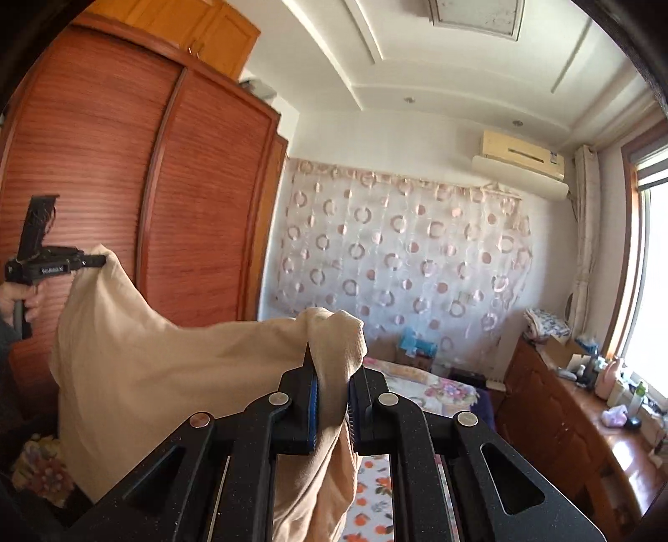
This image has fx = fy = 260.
> In this picture, how far from the camera is the spot at pixel (408, 312)?
a. 125 cm
b. 206 cm
b
> Depth reading at the spot at pixel (527, 238)?
a. 417 cm
b. 99 cm
c. 258 cm
d. 160 cm
d
> Find which of the spot at pixel (416, 121) and the spot at pixel (243, 222) lies farther from the camera.
a. the spot at pixel (243, 222)
b. the spot at pixel (416, 121)
b
> Farther one, the spot at pixel (427, 118) or the spot at pixel (130, 218)?
a. the spot at pixel (130, 218)
b. the spot at pixel (427, 118)
b
> Judge whether the spot at pixel (283, 103) lies more than 100 cm away from the camera.
a. Yes
b. No
a
